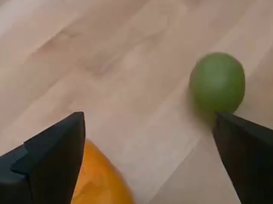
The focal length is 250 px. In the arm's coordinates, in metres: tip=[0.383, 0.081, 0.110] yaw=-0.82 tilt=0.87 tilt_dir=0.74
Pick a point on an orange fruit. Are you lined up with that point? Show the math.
Orange fruit: at (100, 192)
Going straight down, the gripper lands at: (135, 172)
Gap right in the image ≈ -0.025 m
Gap up in the image ≈ -0.022 m
Image right, in the arm's axes = (cos(yaw), sin(yaw)) = (cos(-0.82), sin(-0.82)) = (0.682, -0.731)
Image up, in the arm's axes = (-sin(yaw), cos(yaw)) = (0.731, 0.682)
Move = gap right * image right + gap up * image up = -0.025 * (0.682, -0.731) + (-0.022) * (0.731, 0.682) = (-0.033, 0.003) m
New position = tip + move = (0.383, 0.081) + (-0.033, 0.003) = (0.350, 0.084) m
Distance to move = sqrt((-0.033)^2 + 0.003^2) = 0.033 m
Lined up (within 0.02 m)? 0.033 >= 0.02, so no
